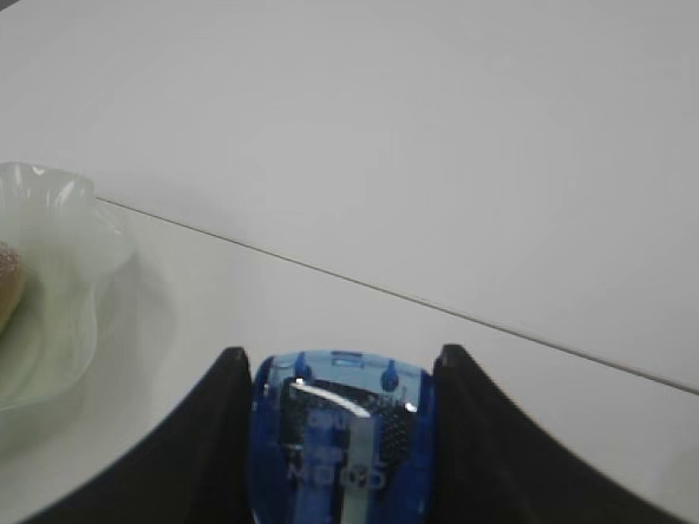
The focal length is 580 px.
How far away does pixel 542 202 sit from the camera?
14.70 inches

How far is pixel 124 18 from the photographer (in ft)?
2.028

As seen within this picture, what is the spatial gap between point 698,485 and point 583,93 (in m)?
0.302

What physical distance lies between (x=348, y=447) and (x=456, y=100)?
1.312 ft

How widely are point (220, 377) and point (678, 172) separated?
1.229 ft

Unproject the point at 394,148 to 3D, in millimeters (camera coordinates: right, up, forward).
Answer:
(34, 84, 425)

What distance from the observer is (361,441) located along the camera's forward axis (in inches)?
4.08

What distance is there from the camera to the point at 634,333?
0.997 ft

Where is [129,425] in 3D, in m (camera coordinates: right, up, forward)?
(-0.108, -0.080, 0.289)

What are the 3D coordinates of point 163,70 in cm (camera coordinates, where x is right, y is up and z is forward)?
(-17.2, 17.8, 53.2)

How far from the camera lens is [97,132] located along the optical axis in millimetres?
471

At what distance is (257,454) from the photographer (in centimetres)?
10.6

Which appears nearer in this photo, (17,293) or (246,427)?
(246,427)

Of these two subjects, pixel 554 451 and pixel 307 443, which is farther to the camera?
pixel 307 443

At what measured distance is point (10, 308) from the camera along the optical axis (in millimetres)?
323

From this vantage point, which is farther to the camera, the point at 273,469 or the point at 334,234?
the point at 334,234

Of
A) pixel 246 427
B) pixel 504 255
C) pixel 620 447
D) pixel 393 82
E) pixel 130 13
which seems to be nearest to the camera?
pixel 246 427

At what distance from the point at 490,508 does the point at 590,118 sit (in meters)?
0.408

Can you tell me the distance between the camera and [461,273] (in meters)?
0.340

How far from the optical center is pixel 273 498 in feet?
0.338

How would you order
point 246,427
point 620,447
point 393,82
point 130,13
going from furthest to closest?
point 130,13 → point 393,82 → point 620,447 → point 246,427

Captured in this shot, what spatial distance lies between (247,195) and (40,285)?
0.458 ft

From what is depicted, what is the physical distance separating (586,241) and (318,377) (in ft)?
0.928
